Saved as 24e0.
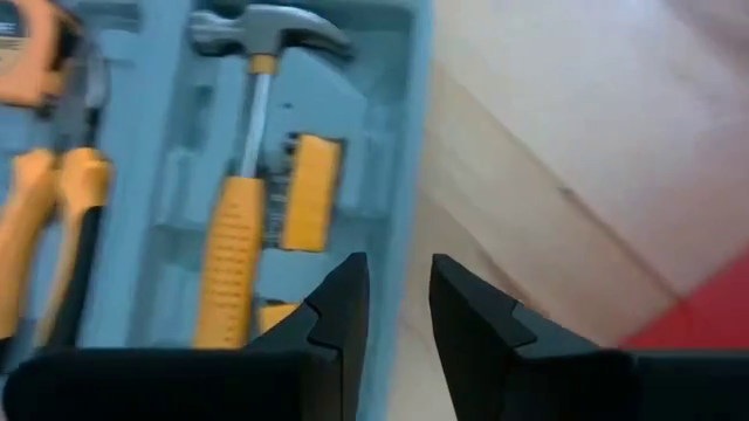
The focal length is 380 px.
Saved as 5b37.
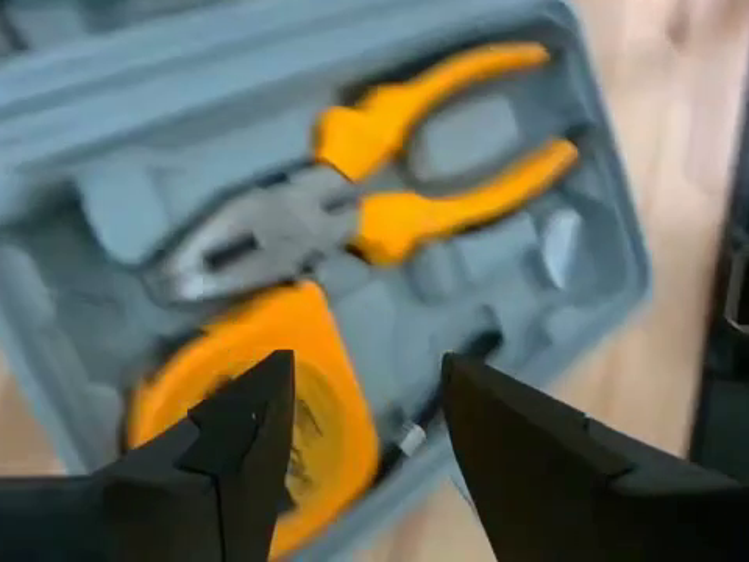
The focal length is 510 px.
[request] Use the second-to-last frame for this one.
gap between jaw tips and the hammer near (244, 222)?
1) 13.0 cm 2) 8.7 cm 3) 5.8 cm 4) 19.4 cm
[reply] 2
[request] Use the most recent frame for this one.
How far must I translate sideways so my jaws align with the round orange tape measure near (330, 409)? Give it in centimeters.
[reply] left by 1.1 cm
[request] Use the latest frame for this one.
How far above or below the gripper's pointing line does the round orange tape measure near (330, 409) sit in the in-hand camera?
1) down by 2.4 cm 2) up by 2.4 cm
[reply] 1
